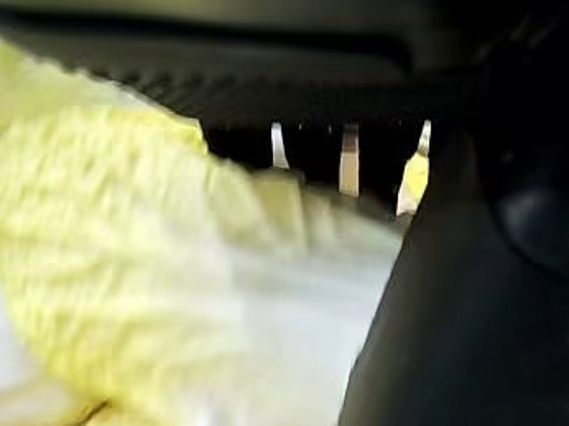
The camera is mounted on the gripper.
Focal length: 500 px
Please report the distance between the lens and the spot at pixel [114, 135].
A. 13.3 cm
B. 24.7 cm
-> A
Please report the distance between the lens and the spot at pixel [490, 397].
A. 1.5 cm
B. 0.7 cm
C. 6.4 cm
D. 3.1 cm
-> C
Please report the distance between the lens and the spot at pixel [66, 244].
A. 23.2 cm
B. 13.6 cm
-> B
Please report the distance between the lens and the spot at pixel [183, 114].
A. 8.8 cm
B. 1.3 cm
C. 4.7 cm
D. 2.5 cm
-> A
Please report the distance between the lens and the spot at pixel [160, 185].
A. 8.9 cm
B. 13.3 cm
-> B
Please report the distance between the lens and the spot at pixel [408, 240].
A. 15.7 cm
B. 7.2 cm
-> B
